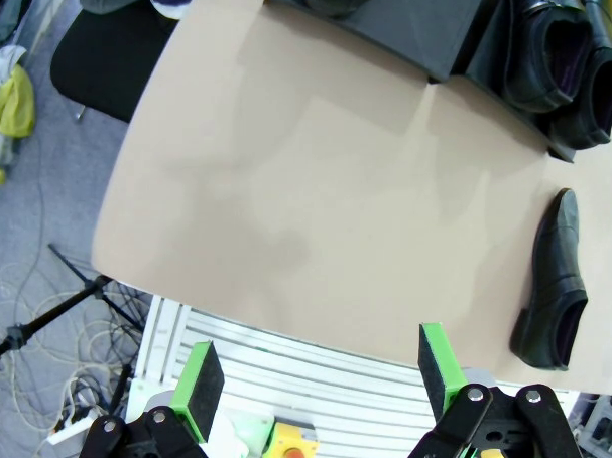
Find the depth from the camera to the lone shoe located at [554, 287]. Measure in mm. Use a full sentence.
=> From where the picture was taken, the lone shoe located at [554, 287] is about 423mm away.
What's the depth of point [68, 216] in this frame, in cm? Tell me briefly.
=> The camera is separated from point [68, 216] by 116.7cm.
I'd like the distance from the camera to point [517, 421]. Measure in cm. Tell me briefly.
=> Along the camera's viewing axis, point [517, 421] is 8.3cm out.
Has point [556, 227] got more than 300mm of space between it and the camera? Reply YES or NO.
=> YES
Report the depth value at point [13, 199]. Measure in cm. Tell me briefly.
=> From the lens, point [13, 199] is about 111.2cm away.
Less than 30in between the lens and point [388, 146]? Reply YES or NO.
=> YES
